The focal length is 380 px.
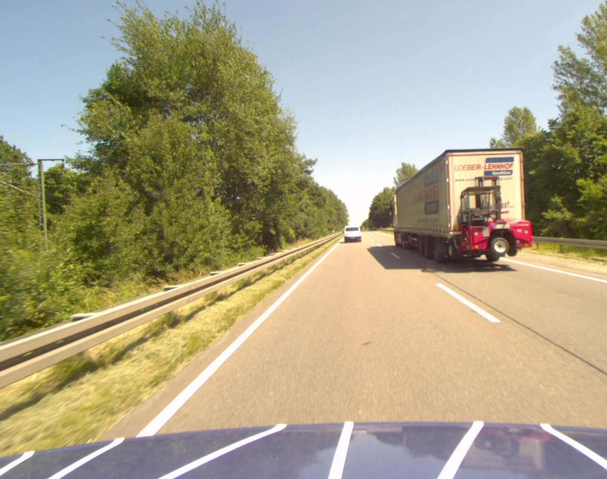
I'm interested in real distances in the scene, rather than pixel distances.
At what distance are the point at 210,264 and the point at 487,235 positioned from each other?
32.3 ft

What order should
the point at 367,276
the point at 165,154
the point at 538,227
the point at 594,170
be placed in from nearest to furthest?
the point at 538,227
the point at 367,276
the point at 165,154
the point at 594,170

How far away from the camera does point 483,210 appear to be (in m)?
9.83

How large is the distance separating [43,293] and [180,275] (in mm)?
5721

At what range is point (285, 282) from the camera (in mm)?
12165

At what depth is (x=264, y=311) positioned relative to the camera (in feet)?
26.5

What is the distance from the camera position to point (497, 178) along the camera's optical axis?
401 inches

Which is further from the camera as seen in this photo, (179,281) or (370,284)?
(179,281)

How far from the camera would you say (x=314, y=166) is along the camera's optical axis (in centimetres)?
3781

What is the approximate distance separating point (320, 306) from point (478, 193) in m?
5.63

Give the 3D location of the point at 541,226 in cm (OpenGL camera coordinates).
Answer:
(637, 34, -946)

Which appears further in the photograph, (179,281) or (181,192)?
(181,192)

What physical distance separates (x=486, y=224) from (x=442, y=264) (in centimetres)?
429

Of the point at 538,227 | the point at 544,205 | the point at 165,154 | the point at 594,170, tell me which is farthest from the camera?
the point at 594,170

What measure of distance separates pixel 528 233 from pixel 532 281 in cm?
138

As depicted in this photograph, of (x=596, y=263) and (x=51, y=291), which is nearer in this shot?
(x=51, y=291)

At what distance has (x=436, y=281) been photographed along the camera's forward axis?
1058 centimetres

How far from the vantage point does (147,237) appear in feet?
41.7

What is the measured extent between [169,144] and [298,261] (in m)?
7.74

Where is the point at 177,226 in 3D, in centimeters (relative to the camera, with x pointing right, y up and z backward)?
(-425, 46, -1398)

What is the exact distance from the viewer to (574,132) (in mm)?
24674

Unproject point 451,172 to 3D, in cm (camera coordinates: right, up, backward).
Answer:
(470, 212, -1153)

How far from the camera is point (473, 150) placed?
10.5 metres
